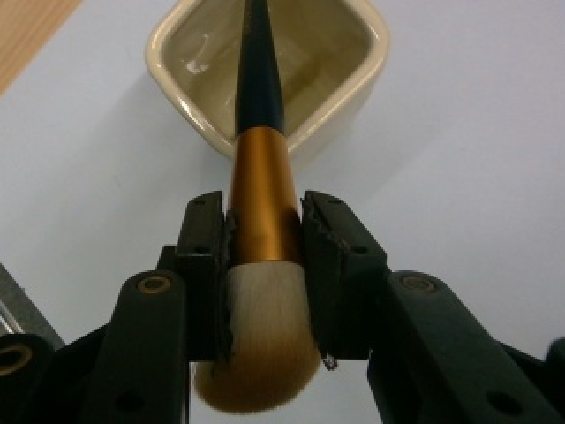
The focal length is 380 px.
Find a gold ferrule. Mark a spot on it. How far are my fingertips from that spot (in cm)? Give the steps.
Where the fingertips would meet: at (260, 237), depth ~ 11.4 cm
Gold ferrule: at (262, 204), depth ~ 9.8 cm
Forward = object depth - fingertip depth = 9.8 - 11.4 = -1.6 cm
Right of the fingertips ~ -0.1 cm
Down from the fingertips ~ -1.0 cm
Total distance = sqrt(forward**2 + right**2 + down**2) = sqrt((-1.6)**2 + (-0.1)**2 + (-1.0)**2) = 1.9 cm
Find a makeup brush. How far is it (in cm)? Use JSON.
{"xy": [248, 384], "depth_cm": 8.1}
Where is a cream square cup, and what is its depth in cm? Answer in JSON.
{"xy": [189, 43], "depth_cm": 18.5}
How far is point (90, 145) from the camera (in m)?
0.29
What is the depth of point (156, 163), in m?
0.28
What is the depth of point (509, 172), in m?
0.23
